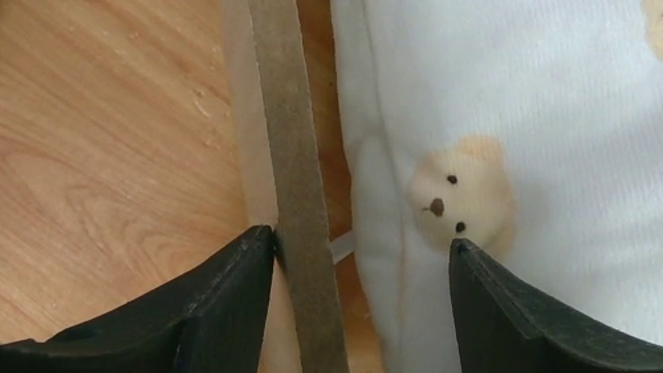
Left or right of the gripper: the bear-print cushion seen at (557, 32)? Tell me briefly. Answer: Right, no doubt.
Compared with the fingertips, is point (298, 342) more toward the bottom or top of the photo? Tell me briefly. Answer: Point (298, 342) is closer to the bottom edge than the fingertips.
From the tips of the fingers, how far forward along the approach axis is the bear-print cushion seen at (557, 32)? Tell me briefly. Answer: 0.047m in the pointing direction.
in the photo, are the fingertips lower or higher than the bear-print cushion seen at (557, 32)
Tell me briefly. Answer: The fingertips are lower in the photo.
